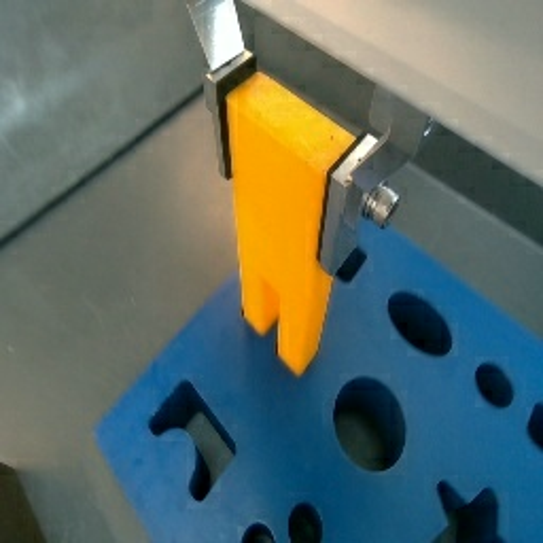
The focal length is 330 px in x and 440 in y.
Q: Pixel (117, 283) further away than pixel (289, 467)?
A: yes
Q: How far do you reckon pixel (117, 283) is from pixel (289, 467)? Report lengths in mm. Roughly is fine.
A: 208 mm
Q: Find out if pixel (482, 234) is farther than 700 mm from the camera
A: no
